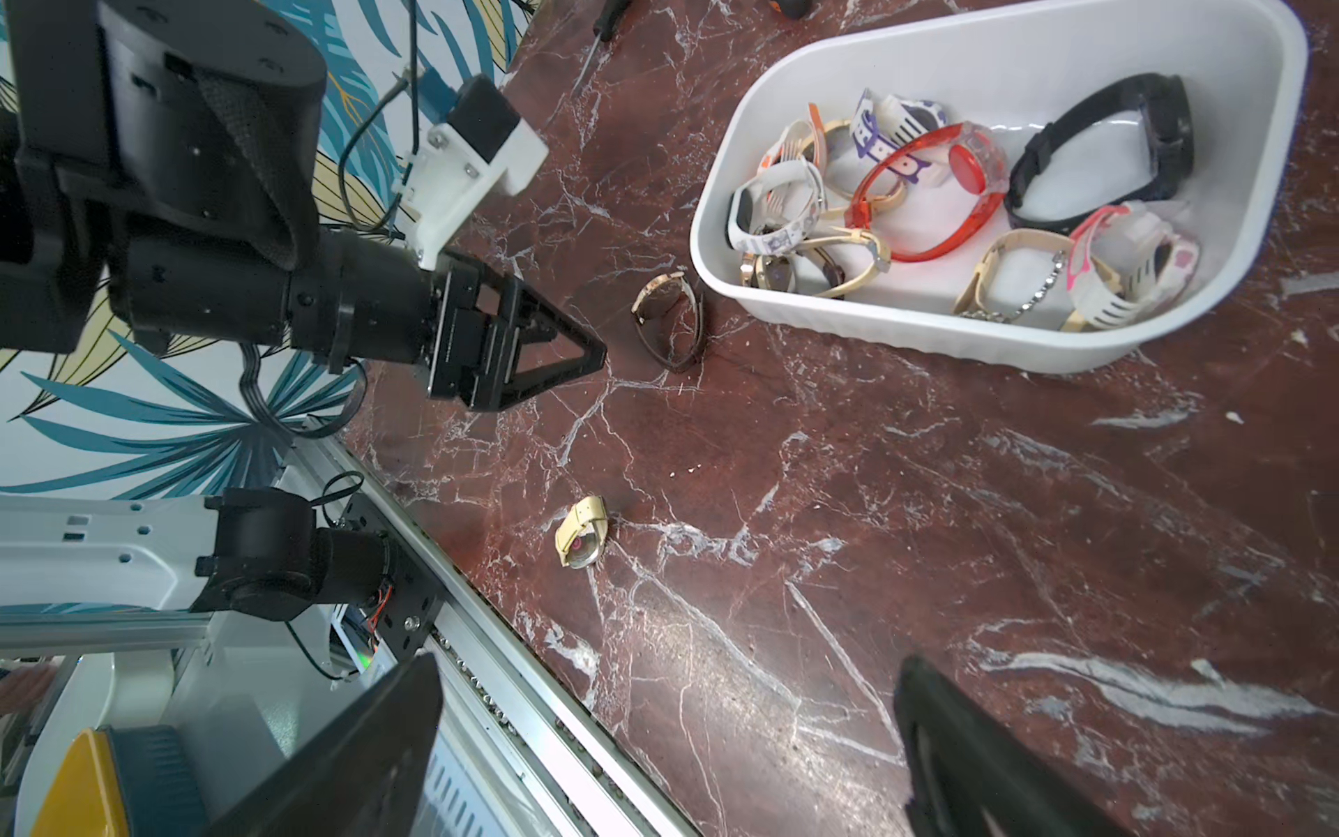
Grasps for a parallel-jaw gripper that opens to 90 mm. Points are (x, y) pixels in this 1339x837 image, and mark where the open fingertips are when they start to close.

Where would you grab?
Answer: [[580, 494], [596, 574]]

